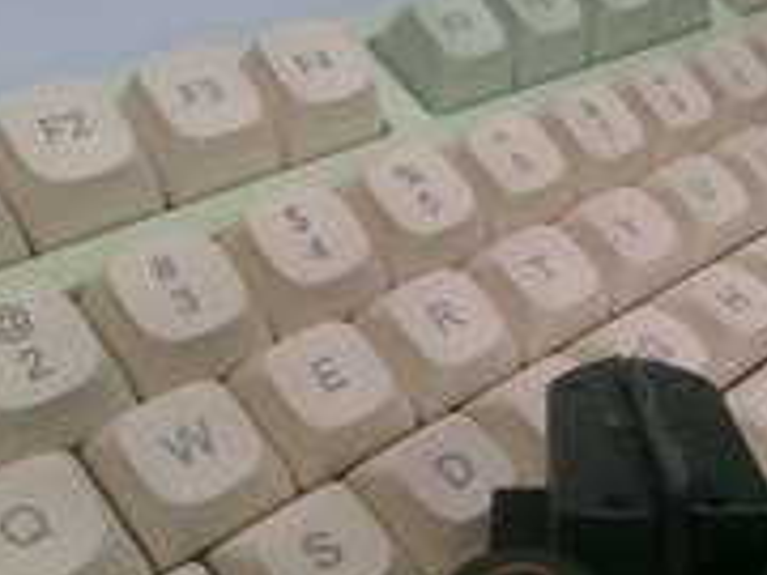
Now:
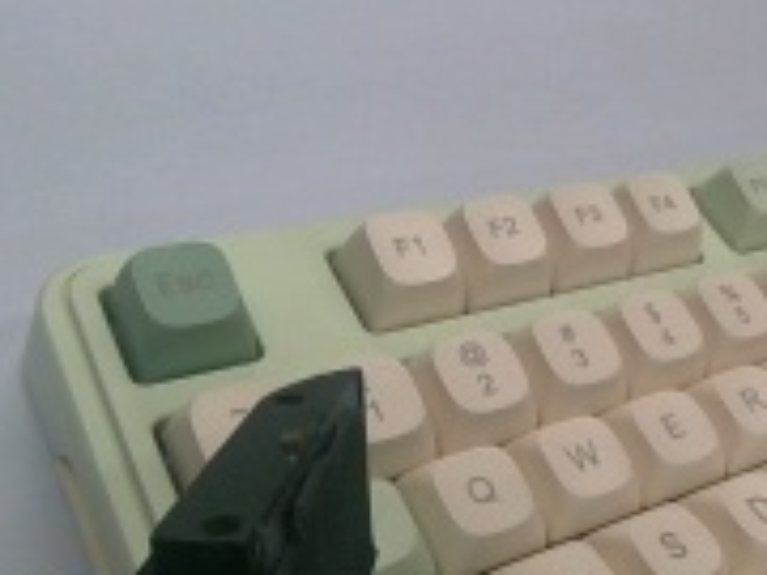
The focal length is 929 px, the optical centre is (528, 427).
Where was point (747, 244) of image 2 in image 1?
[452, 103]
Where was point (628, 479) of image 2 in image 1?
[260, 462]
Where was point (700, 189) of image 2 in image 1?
[383, 36]
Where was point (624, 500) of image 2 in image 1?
[259, 491]
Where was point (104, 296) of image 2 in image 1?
out of view
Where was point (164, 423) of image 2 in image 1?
out of view
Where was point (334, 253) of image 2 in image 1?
out of view
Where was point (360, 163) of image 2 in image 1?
out of view
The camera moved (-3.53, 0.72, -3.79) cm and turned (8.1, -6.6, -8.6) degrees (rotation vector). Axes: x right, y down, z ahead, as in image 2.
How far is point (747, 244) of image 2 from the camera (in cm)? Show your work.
Match in image 1: (452, 103)
Lens distortion: small
Corrected for the turn = (452, 103) rotated by (-8.1, 6.6, 8.6) degrees = (598, 244)
Disparity in x = 598 − 747 = -149 px
Pixels from centre = 598 − 528 = 70 px
Depth = (focal length × move right − pixels from centre × move ahead) / disparity = (929 × (-3.53) − 70 × (-3.79)) / (-149) = (-3279.37 − (-265.3)) / (-149) = -3014.07 / (-149) = 20.2 cm
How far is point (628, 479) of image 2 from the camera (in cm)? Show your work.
Match in image 1: (260, 462)
Lens distortion: small
Corrected for the turn = (260, 462) rotated by (-8.1, 6.6, 8.6) degrees = (358, 560)
Disparity in x = 358 − 628 = -270 px
Pixels from centre = 358 − 528 = -170 px
Depth = (focal length × move right − pixels from centre × move ahead) / disparity = (929 × (-3.53) − (-170) × (-3.79)) / (-270) = (-3279.37 − 644.3) / (-270) = -3923.67 / (-270) = 14.5 cm
